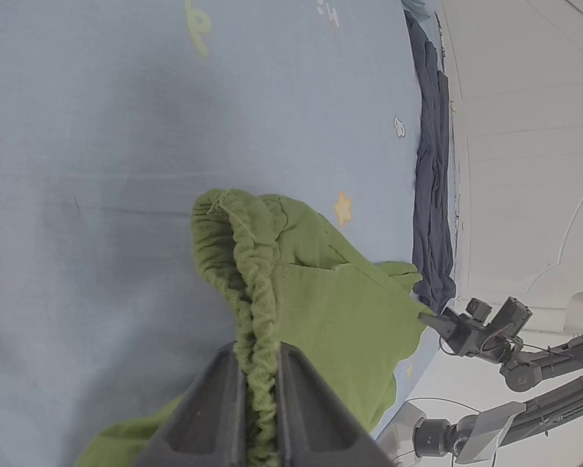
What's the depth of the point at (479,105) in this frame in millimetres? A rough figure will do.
782
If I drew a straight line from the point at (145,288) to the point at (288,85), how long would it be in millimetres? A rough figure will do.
201
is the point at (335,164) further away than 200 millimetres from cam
yes
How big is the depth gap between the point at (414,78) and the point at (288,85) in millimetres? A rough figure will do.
291
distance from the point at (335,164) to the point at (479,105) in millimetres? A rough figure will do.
830
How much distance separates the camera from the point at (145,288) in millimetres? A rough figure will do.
149
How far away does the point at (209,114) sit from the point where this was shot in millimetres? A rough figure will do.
173
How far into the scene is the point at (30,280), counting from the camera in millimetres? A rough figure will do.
101
